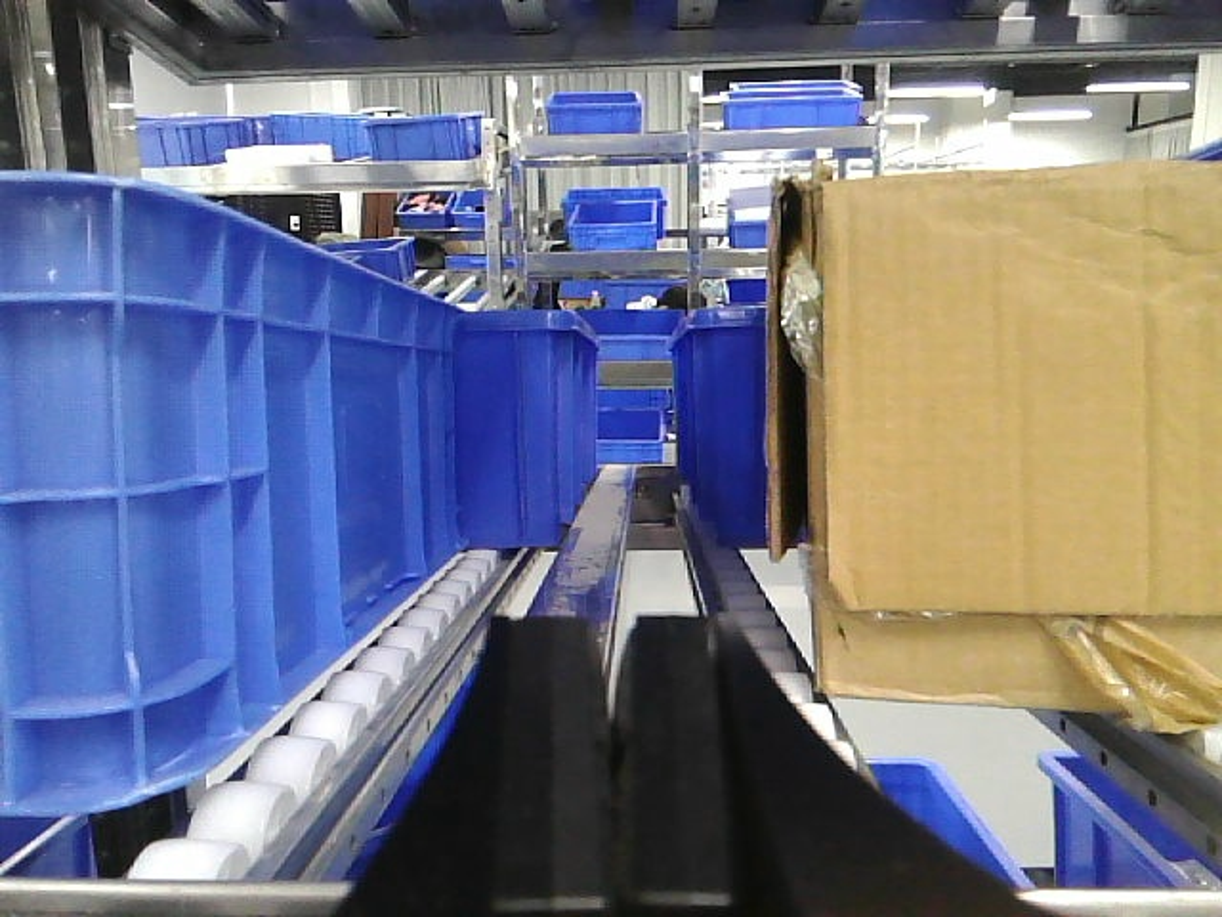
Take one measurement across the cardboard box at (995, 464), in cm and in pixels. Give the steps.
Physical size ≈ 19.7 cm
Opposite edges: (995, 172), (995, 702)
Apparent size = 702 - 172 = 530 px
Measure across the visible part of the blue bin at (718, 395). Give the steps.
Physical size ≈ 16.2 cm
Opposite edges: (718, 310), (718, 537)
Apparent size = 537 - 310 = 227 px
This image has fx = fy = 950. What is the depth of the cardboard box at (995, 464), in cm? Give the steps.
Depth = focal length · physical size / apparent size = 950 · 19.7 / 530 = 35.3 cm
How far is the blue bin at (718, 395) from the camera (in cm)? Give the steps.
Depth = focal length · physical size / apparent size = 950 · 16.2 / 227 = 67.8 cm
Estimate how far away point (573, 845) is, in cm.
7.3
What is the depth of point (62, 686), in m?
0.25
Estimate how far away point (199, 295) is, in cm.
28.9
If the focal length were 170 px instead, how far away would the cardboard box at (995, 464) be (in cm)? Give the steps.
Depth = focal length · physical size / apparent size = 170 · 19.7 / 530 = 6.3 cm
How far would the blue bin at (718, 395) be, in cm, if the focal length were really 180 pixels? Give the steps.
Depth = focal length · physical size / apparent size = 180 · 16.2 / 227 = 12.8 cm
